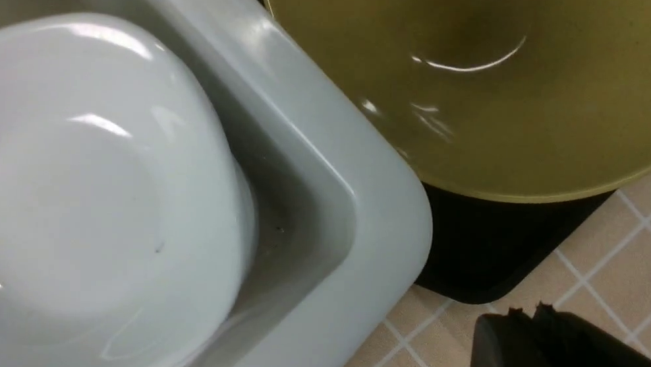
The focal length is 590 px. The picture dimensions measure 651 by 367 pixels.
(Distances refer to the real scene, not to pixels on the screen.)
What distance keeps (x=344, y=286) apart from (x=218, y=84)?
8.3 cm

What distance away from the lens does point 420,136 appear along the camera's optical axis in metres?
0.292

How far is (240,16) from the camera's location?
183 millimetres

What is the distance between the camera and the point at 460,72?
33.2cm

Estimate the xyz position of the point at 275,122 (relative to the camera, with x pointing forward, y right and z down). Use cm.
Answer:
(18.7, -1.6, -1.9)

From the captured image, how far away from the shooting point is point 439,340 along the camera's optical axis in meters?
0.314

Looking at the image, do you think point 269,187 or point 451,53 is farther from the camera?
point 451,53

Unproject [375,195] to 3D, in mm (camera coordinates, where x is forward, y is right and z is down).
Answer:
(177, 15, 3)

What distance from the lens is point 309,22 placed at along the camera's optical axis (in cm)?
27.4

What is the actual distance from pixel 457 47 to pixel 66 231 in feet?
0.743

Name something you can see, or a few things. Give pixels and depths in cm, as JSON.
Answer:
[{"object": "tray", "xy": [487, 247], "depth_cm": 31.9}]

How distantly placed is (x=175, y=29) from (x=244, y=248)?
7.6 cm

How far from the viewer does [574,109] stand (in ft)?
0.968

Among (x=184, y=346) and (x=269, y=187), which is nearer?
(x=184, y=346)

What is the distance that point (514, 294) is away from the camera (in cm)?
32.1

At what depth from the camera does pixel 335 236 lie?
206 millimetres

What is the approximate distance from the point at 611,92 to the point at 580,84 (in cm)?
1.6
